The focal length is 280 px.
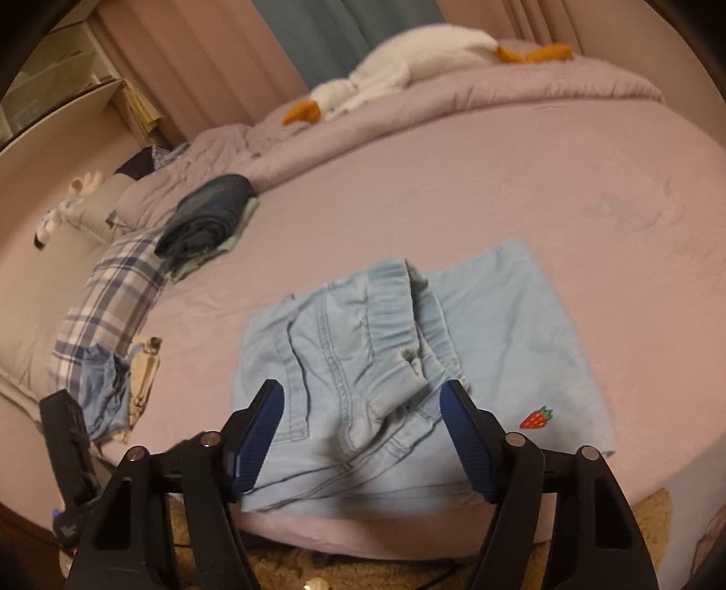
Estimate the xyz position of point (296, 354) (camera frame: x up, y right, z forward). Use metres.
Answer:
(-0.032, -0.049, 0.202)

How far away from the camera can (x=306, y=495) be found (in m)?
0.159

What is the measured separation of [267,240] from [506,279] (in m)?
0.403

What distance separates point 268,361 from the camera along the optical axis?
0.709 feet

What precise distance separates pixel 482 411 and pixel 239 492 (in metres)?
0.082

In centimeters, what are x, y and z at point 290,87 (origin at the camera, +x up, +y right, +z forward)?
(114.6, -37.2, 107.0)

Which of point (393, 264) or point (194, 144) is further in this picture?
point (194, 144)

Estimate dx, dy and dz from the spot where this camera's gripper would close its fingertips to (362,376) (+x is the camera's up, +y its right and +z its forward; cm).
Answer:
(-0.3, -0.1, 4.2)

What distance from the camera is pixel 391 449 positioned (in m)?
0.157

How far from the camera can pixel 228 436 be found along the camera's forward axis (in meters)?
0.074

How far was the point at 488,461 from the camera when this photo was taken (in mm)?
65

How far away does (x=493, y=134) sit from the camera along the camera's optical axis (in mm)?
374

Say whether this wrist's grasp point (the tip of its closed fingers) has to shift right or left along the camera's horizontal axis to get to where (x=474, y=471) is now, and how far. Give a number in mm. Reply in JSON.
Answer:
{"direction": "right", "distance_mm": 34}

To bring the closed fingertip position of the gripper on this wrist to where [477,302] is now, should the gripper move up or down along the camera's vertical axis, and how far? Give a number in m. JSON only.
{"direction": "up", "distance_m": 0.043}

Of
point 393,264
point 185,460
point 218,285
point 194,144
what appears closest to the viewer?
point 185,460

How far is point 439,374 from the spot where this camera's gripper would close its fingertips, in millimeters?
59

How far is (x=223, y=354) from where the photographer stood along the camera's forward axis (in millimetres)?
322

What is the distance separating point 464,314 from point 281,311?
16.0 centimetres

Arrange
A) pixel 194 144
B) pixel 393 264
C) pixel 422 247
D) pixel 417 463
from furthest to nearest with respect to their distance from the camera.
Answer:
pixel 194 144 > pixel 422 247 > pixel 393 264 > pixel 417 463

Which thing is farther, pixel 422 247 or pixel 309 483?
pixel 422 247

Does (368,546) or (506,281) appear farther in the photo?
(506,281)

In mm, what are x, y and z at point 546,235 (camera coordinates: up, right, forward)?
(71, 173, 217)

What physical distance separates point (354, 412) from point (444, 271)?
13.4 centimetres

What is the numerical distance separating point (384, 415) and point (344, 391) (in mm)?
36

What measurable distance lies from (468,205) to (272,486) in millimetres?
333

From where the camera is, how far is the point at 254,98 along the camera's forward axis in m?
1.092

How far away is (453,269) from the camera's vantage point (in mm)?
221
